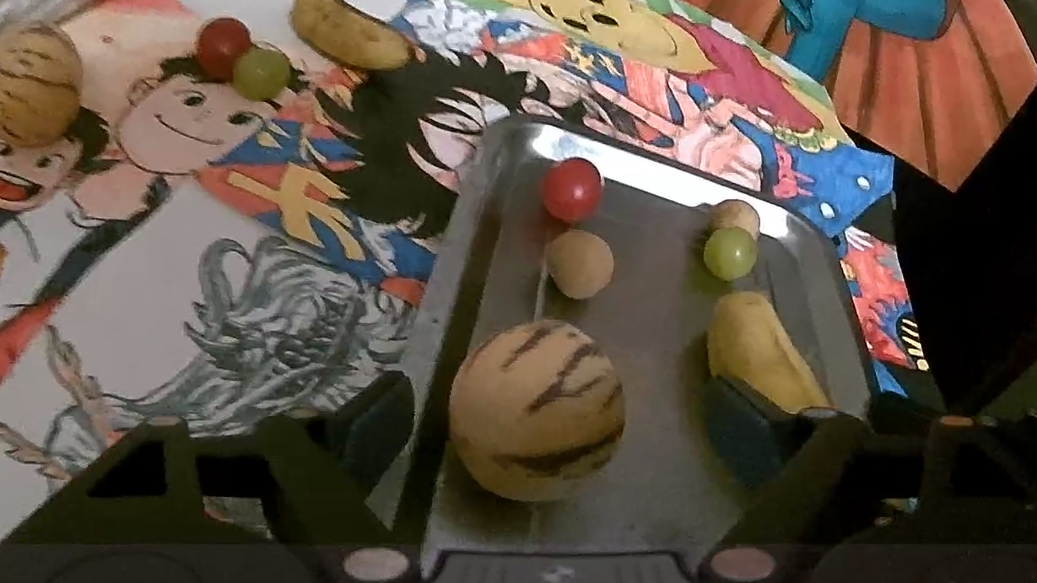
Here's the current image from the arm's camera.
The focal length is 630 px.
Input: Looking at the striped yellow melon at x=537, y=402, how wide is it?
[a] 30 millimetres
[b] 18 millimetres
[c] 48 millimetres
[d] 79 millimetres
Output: [c] 48 millimetres
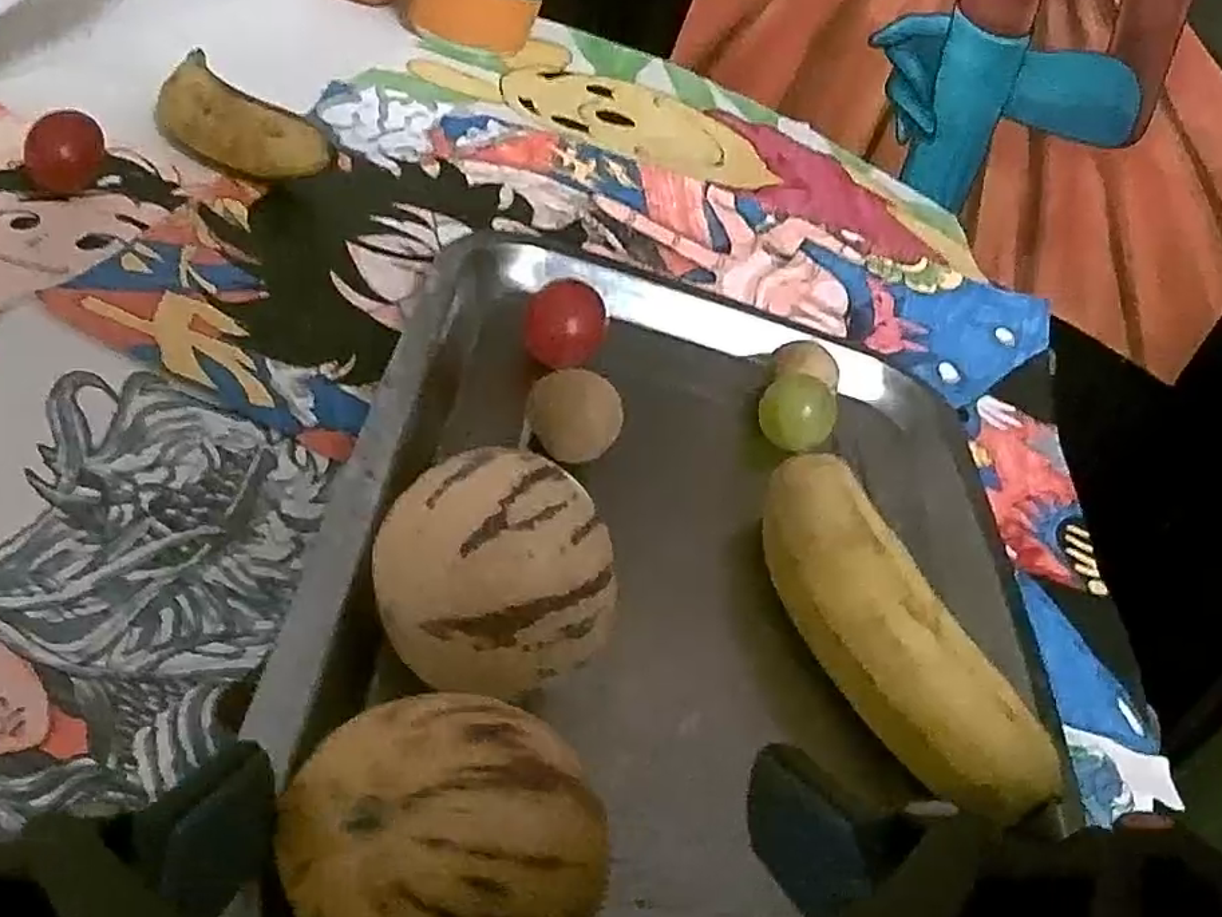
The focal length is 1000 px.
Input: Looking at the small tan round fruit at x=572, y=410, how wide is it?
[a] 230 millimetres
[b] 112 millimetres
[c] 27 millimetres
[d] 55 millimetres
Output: [c] 27 millimetres
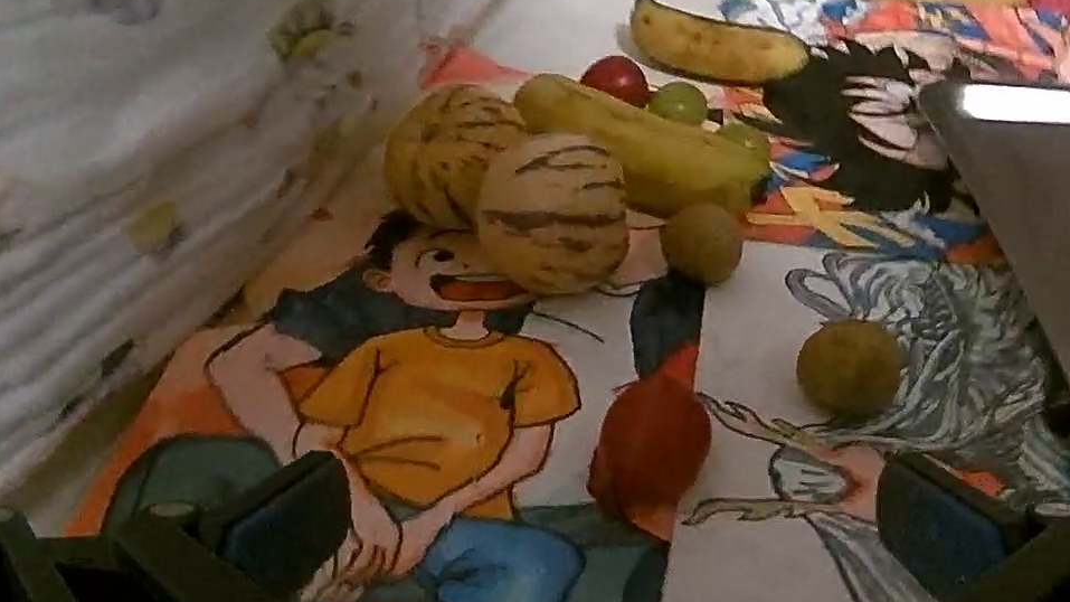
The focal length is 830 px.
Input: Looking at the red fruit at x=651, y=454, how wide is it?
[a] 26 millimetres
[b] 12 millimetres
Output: [a] 26 millimetres
